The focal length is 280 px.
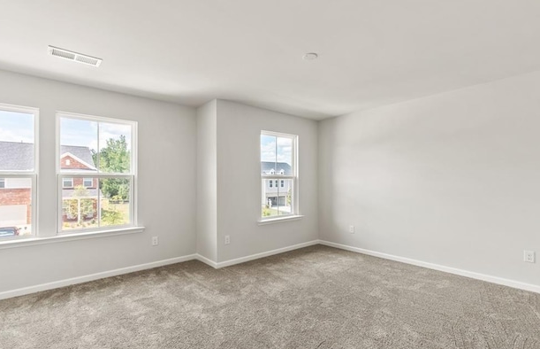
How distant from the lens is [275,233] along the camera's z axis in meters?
4.66

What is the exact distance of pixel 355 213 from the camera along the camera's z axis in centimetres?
479

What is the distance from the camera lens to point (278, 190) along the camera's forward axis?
4876 millimetres

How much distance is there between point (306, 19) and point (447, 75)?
201cm

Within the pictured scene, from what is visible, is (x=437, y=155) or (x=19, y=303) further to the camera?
(x=437, y=155)

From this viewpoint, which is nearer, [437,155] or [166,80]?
[166,80]

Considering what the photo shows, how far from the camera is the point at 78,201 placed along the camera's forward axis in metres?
3.38

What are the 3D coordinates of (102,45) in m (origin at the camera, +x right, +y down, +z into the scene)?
(-1.43, -1.09, 2.38)

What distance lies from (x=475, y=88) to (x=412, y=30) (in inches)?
74.8

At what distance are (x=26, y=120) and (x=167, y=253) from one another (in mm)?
2332

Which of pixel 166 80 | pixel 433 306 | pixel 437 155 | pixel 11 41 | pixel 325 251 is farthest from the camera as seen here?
pixel 325 251

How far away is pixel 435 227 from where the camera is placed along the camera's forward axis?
384 cm

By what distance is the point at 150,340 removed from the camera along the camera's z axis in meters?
2.14

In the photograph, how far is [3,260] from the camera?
2.85m

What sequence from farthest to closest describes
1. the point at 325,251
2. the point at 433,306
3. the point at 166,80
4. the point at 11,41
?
the point at 325,251
the point at 166,80
the point at 433,306
the point at 11,41

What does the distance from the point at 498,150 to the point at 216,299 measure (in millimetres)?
3593

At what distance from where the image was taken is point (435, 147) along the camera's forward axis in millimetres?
3849

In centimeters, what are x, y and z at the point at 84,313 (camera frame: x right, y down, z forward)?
(-170, 127, 256)

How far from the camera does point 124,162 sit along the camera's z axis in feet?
12.3

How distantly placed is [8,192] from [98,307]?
5.16ft

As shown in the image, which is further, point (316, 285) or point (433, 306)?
point (316, 285)

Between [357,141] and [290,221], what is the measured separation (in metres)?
1.78

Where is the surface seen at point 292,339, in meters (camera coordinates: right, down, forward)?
(0.18, 1.27, 2.16)
